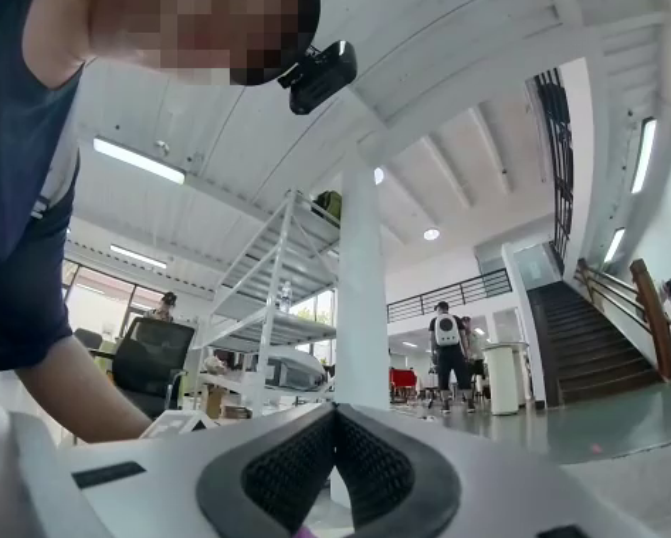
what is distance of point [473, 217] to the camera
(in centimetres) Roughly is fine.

678 centimetres

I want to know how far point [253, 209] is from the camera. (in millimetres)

2920 millimetres

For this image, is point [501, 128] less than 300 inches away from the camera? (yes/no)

yes

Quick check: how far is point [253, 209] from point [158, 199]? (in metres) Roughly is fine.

1.60 metres

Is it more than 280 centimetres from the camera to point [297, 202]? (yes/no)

no

